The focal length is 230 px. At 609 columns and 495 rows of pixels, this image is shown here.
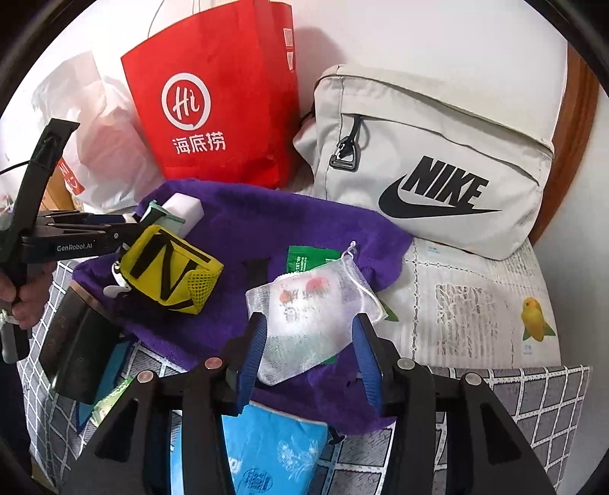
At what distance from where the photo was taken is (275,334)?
7.30 inches

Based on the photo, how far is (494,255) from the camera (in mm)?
234

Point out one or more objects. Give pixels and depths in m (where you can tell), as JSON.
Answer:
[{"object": "purple towel", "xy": [312, 224], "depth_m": 0.267}, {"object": "mesh pouch", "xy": [304, 316]}]

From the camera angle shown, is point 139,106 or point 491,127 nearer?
point 491,127

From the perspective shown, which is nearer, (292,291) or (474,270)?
(292,291)

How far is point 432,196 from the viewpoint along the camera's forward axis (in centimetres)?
21.4

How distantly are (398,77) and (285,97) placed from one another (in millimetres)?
143

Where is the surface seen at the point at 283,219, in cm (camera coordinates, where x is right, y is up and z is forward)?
(-3.1, 4.7, 27.8)

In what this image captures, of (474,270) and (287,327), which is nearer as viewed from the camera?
(287,327)

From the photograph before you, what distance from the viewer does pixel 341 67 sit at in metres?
0.19

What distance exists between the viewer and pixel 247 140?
0.26 metres

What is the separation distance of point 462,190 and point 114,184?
0.51 m

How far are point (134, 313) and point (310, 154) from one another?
11.25 inches

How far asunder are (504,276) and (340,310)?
23.3cm

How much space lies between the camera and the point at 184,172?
0.32 meters

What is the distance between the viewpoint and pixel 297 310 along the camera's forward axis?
196 millimetres

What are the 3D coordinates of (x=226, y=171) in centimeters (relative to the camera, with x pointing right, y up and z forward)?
(-11.7, 12.3, 29.9)

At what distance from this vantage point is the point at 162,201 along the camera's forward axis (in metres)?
0.31
